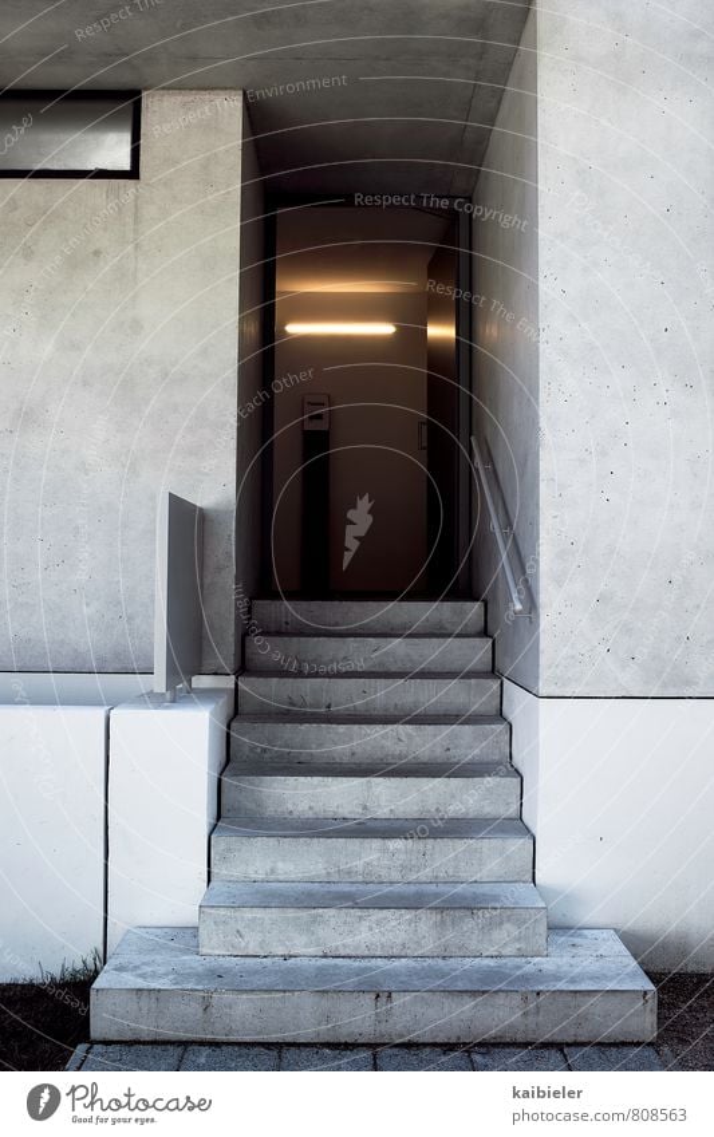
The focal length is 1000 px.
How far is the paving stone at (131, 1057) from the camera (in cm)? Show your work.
Endpoints: (85, 1057), (181, 1057)
True size ~ 24.7 cm
Apparent size = 181 - 85 = 96 px
Distance = focal length * true size / apparent size = 1000 * 24.7 / 96 = 257.3 cm
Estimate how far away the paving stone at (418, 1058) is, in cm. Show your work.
Endpoints: (376, 1058), (470, 1059)
True size ~ 24.7 cm
Apparent size = sqrt((470 - 376)**2 + (1059 - 1058)**2) = 94 px
Distance = focal length * true size / apparent size = 1000 * 24.7 / 94 = 262.8 cm
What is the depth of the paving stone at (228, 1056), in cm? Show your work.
Endpoints: (182, 1057), (279, 1057)
True size ~ 25.0 cm
Apparent size = 279 - 182 = 97 px
Distance = focal length * true size / apparent size = 1000 * 25.0 / 97 = 257.7 cm
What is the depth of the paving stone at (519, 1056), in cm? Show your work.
Endpoints: (471, 1059), (565, 1059)
True size ~ 24.5 cm
Apparent size = 565 - 471 = 94 px
Distance = focal length * true size / apparent size = 1000 * 24.5 / 94 = 260.6 cm
